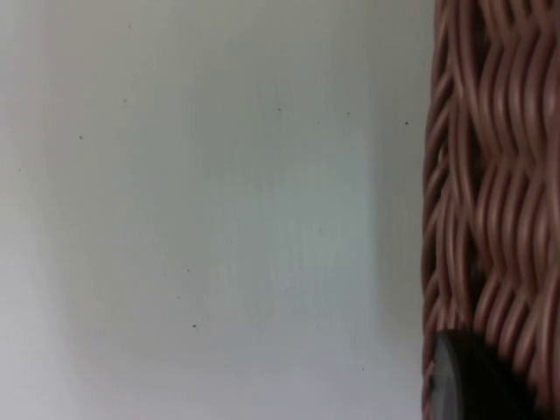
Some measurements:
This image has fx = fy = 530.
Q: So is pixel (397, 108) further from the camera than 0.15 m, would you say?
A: yes
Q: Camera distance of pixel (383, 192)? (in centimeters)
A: 26.4 cm
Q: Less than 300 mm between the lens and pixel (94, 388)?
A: yes
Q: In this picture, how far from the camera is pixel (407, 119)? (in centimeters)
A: 26.1 cm
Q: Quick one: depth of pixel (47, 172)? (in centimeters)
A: 20.3 cm
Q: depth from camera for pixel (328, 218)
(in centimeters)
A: 25.5 cm
